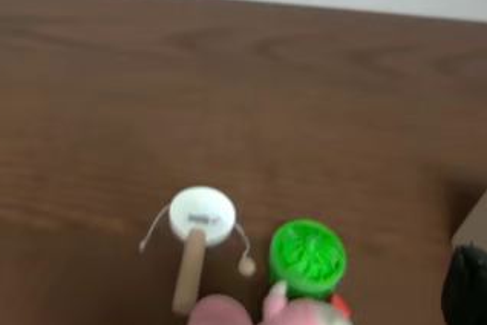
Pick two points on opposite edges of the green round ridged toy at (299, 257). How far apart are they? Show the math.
Actual size ~ 5.2 cm
Opposite edges: (269, 255), (345, 262)
Apparent size = sqrt((345 - 269)**2 + (262 - 255)**2) = 76 px
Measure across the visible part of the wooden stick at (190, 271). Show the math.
Actual size ~ 5.9 cm
Opposite edges: (181, 315), (199, 231)
Apparent size = sqrt((199 - 181)**2 + (315 - 231)**2) = 86 px
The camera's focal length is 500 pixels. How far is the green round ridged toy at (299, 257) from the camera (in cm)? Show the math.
Distance = focal length * actual size / apparent size = 500 * 5.2 / 76 = 34.2 cm
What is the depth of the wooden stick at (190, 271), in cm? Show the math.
Distance = focal length * actual size / apparent size = 500 * 5.9 / 86 = 34.3 cm
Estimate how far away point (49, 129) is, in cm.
44.6
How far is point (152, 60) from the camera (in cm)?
52.8
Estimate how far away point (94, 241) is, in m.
0.36
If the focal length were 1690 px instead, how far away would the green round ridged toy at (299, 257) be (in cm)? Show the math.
Distance = focal length * actual size / apparent size = 1690 * 5.2 / 76 = 115.6 cm
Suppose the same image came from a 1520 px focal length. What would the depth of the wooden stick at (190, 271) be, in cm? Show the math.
Distance = focal length * actual size / apparent size = 1520 * 5.9 / 86 = 104.3 cm
